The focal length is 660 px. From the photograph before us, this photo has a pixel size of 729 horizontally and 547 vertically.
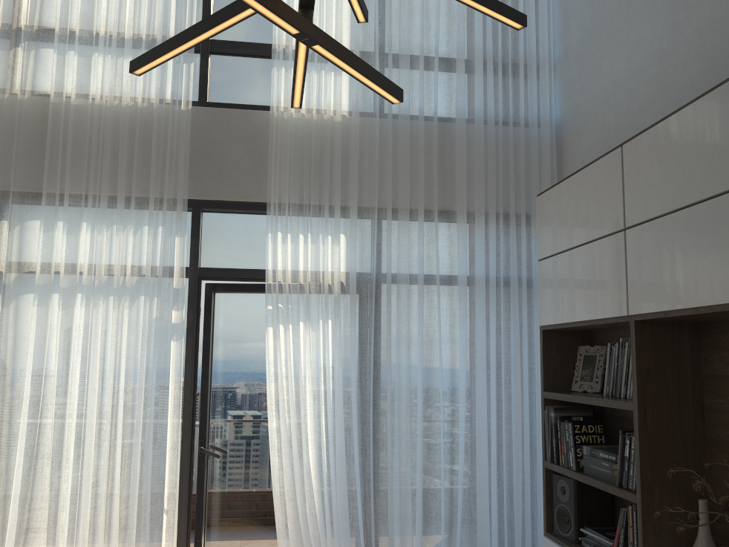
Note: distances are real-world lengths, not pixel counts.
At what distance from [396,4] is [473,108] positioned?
88 centimetres

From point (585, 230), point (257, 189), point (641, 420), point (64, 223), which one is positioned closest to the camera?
point (641, 420)

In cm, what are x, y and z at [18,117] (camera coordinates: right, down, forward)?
(-208, -94, 396)

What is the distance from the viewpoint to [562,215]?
361 centimetres

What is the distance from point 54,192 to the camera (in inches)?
154

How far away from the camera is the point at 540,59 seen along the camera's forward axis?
4506 millimetres

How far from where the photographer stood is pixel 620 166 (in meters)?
3.01

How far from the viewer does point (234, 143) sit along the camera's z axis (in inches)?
168

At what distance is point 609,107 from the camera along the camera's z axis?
3.84 m

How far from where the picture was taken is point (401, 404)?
13.2 ft

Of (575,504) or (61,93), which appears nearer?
(575,504)

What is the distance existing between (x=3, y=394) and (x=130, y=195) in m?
1.36

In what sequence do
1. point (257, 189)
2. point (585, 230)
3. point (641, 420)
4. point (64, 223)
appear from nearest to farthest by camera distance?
point (641, 420)
point (585, 230)
point (64, 223)
point (257, 189)

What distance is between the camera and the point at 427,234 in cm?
430

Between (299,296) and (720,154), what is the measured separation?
8.26 feet

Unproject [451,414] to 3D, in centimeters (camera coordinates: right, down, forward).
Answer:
(55, 89, 417)

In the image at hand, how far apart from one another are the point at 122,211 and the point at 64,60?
1.01 meters

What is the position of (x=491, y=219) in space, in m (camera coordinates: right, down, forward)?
(0.83, -0.35, 4.29)

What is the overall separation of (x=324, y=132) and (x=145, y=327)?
64.1 inches

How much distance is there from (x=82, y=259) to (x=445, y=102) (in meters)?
2.57

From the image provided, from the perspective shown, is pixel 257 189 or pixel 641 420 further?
pixel 257 189

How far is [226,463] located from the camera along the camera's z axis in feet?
14.1

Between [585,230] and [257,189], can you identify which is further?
[257,189]
